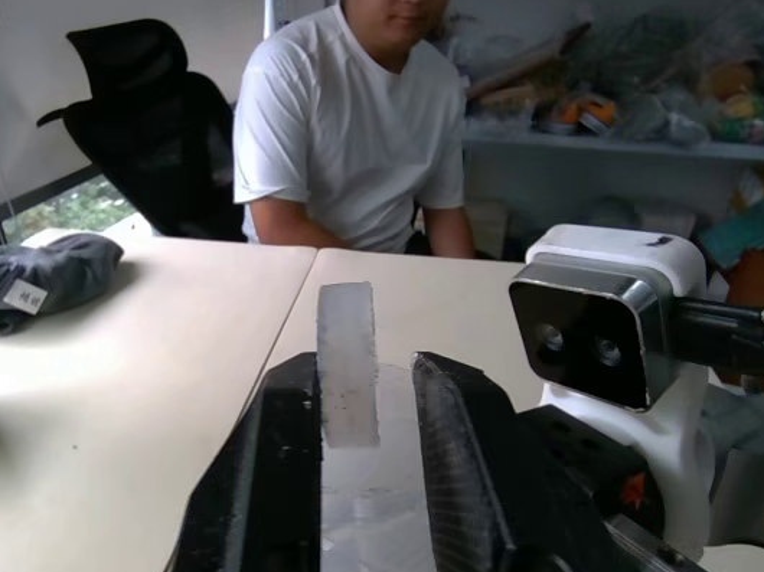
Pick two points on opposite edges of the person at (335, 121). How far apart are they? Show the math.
Physical span: about 39.6 cm
Opposite edges: (234, 121), (463, 121)
Span in the image = 463 - 234 = 229 px
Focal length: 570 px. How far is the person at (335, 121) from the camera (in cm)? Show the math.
Depth = focal length * physical span / span in the image = 570 * 39.6 / 229 = 98.6 cm
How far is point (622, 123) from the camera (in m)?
1.33
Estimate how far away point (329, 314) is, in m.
0.10
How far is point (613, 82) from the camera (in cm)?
137.4
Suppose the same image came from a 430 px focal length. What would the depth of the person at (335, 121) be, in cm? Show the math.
Depth = focal length * physical span / span in the image = 430 * 39.6 / 229 = 74.4 cm
